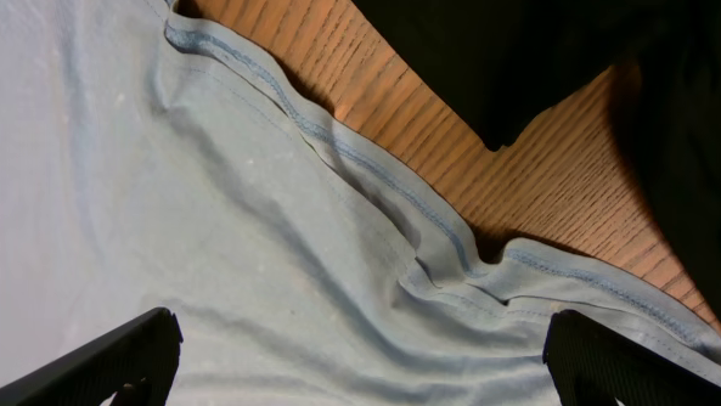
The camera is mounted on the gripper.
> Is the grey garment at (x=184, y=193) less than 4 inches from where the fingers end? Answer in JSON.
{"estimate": false}
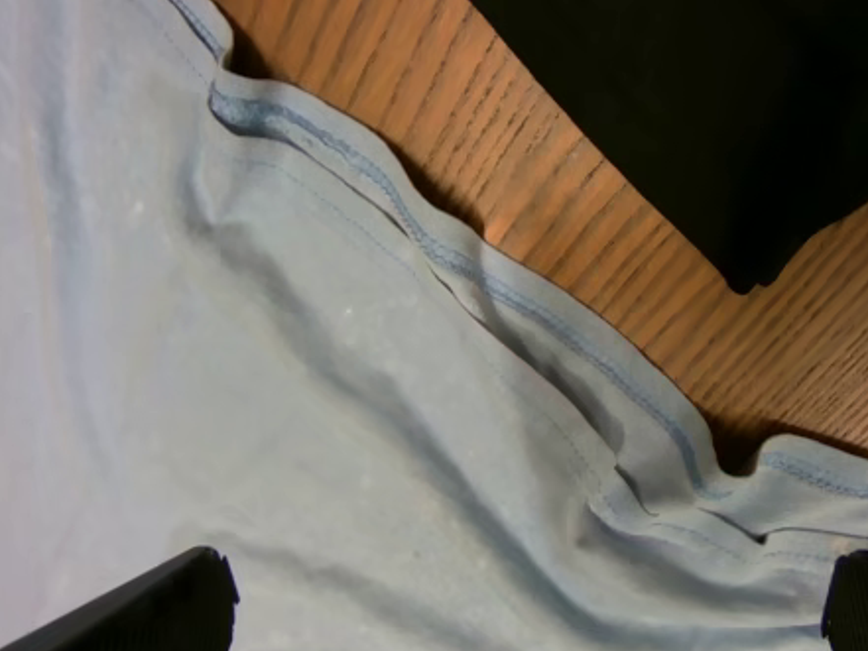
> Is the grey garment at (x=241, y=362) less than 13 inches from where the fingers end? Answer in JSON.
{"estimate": true}
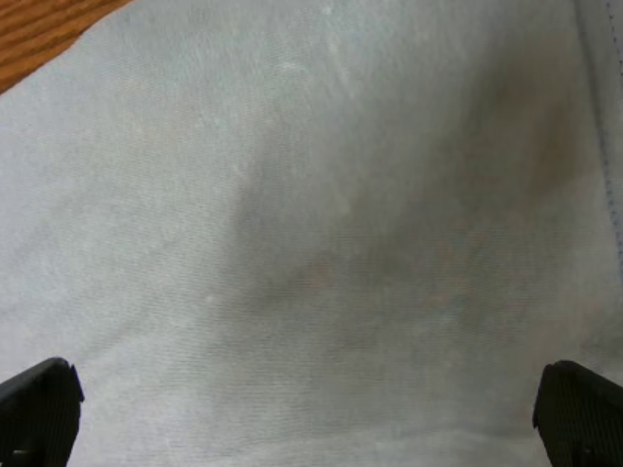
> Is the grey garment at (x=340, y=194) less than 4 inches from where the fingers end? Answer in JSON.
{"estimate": true}
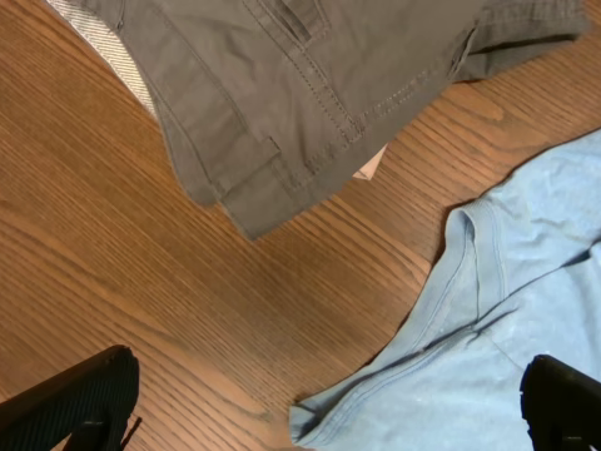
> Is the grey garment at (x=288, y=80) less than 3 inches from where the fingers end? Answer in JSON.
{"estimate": false}
